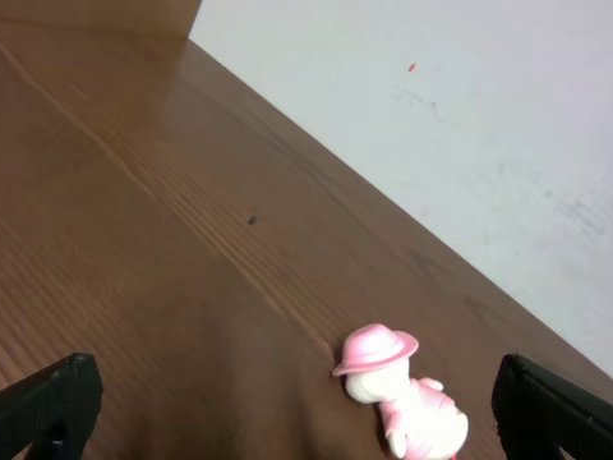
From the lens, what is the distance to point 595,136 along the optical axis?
50.8cm

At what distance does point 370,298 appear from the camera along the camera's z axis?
1.405ft

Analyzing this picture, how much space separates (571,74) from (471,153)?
141 millimetres

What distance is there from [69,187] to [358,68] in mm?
436

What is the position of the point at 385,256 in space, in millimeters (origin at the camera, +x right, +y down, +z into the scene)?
(94, 32, 505)

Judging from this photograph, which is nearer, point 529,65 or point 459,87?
point 529,65

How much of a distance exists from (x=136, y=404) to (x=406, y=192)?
1.629ft

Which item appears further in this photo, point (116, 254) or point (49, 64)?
point (49, 64)

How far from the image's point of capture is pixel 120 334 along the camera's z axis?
0.258m

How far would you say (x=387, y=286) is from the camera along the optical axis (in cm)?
45.8

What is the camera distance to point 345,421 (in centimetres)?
30.0

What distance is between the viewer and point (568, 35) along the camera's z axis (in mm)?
489

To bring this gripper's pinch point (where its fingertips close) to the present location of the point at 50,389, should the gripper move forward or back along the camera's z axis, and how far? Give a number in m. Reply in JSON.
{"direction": "back", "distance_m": 0.019}

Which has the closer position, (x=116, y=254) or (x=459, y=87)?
(x=116, y=254)

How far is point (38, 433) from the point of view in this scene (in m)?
0.074

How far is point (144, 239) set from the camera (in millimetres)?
326

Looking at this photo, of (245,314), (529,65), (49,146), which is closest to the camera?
(245,314)

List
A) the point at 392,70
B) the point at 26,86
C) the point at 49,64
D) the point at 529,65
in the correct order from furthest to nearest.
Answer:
the point at 392,70 → the point at 529,65 → the point at 49,64 → the point at 26,86

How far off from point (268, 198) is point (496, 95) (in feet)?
1.071

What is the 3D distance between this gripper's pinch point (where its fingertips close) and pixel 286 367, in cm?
22.4

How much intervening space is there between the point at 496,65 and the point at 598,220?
0.767ft

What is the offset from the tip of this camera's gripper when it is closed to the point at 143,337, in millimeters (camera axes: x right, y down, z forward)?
(-101, 37, 170)

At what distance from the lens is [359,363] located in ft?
0.969

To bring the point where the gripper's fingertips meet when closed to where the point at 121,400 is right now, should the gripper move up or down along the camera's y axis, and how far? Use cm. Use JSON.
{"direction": "down", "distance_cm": 6.3}

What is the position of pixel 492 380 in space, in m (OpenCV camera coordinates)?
(0.191, 0.155, 0.434)

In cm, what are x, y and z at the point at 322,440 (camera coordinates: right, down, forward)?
(1.1, 14.2, 27.9)

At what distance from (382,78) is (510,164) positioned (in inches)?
8.26
